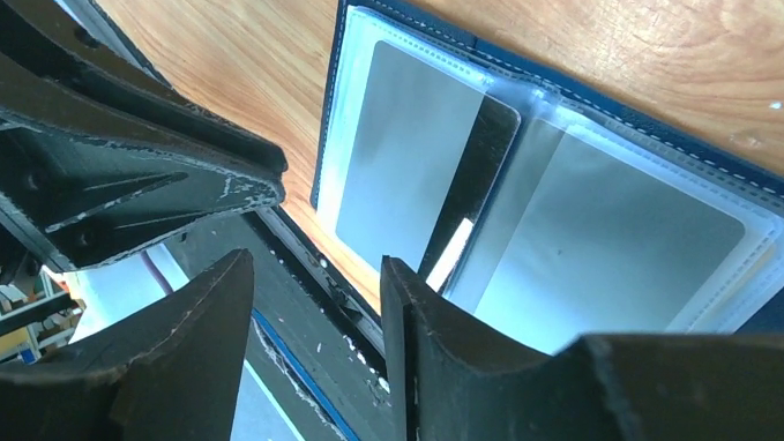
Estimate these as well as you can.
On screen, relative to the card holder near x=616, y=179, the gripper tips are lower.
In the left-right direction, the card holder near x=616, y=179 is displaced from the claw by 75 millimetres to the right.
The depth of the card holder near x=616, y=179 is 121 millimetres.
